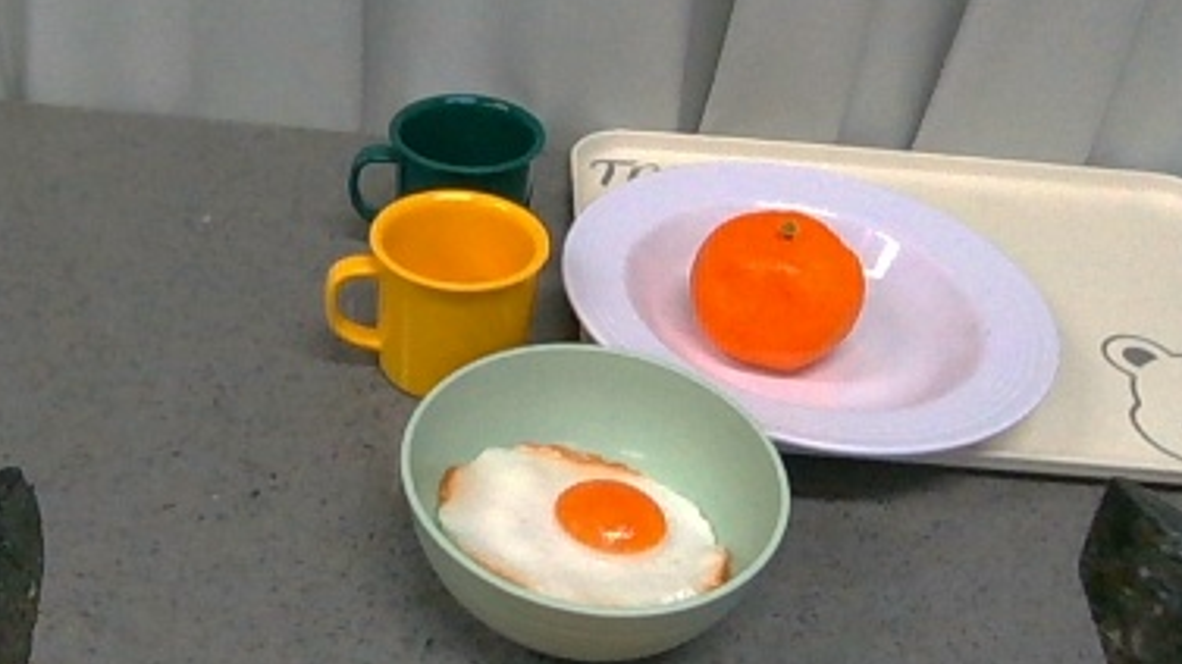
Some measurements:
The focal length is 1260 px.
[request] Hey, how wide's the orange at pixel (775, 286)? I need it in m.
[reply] 0.08 m.
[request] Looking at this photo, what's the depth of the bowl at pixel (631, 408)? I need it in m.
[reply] 0.49 m.
